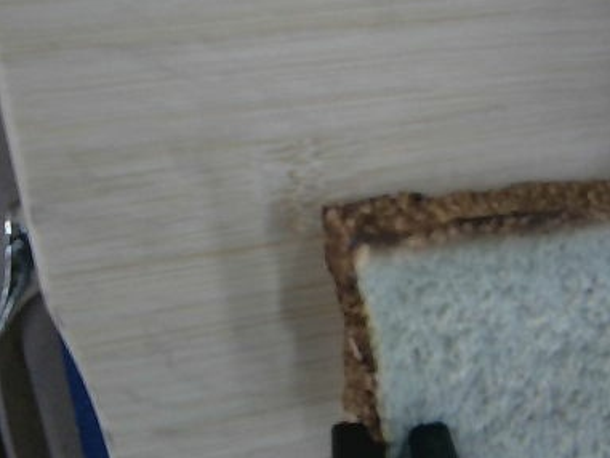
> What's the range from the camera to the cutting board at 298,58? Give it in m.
The camera depth at the cutting board at 298,58 is 0.134 m.
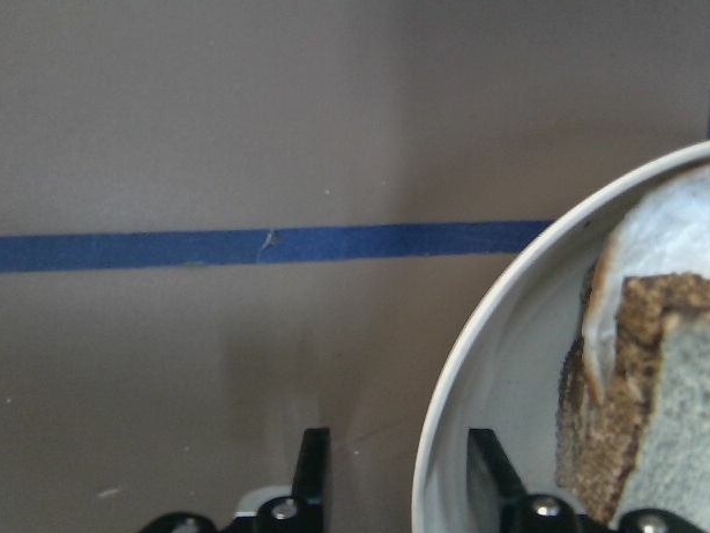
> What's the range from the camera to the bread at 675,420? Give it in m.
The camera depth at the bread at 675,420 is 0.126 m.
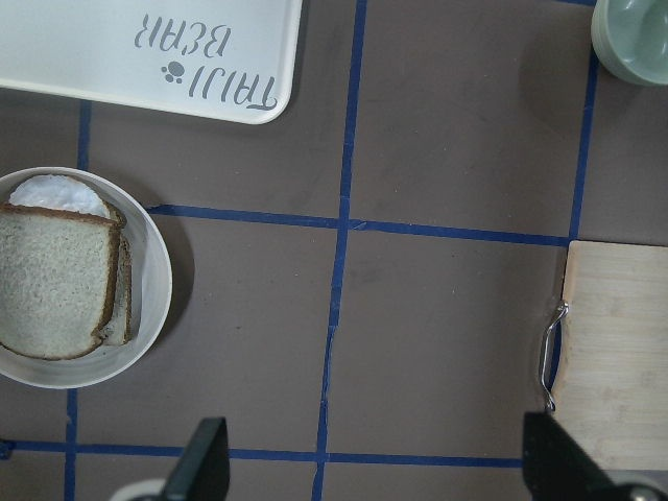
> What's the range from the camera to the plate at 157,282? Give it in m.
The camera depth at the plate at 157,282 is 0.448 m.
